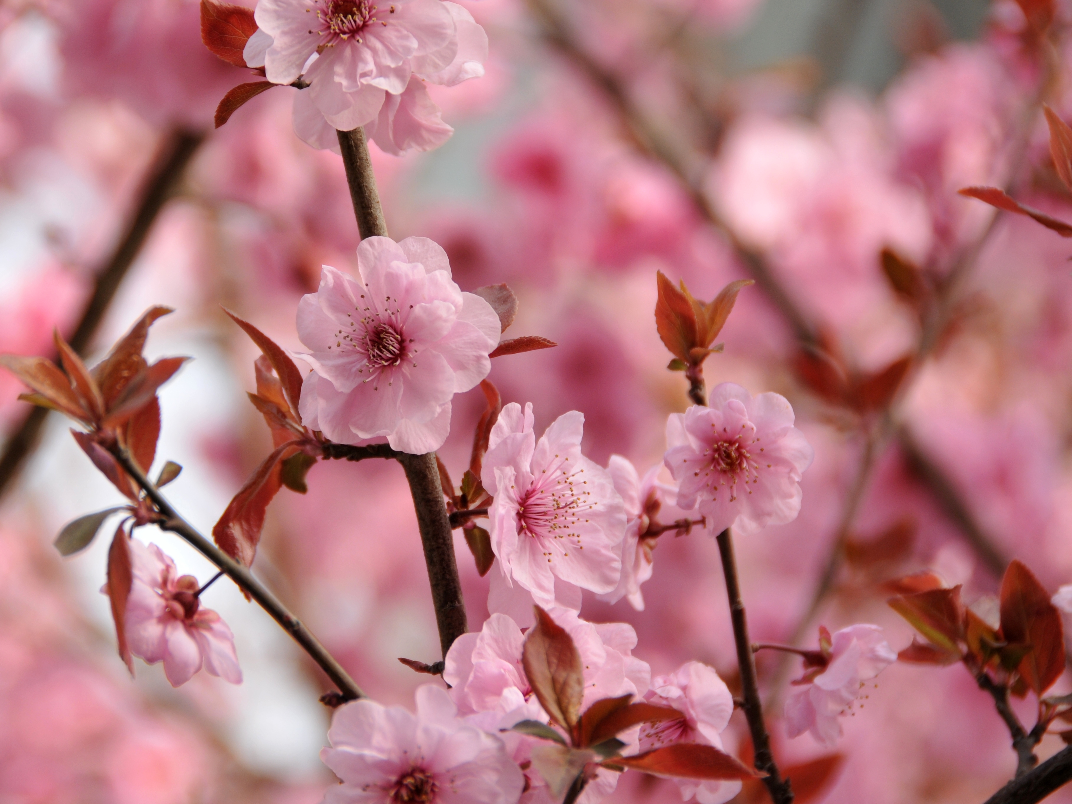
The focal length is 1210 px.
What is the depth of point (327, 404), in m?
0.183
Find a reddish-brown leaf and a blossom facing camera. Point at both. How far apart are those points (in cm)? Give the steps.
Reddish-brown leaf: pixel (120, 589), depth ≈ 17.5 cm
Blossom facing camera: pixel (362, 33), depth ≈ 18.8 cm
Difference in the image plane ≈ 9.1 cm
Depth difference = 18.8 − 17.5 = 1.3 cm
Straight-line distance = √(difference in the image plane² + depth difference²) = √(9.1² + 1.3²) = 9.2 cm
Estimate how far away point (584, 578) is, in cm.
18.8
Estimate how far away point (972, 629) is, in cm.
20.2
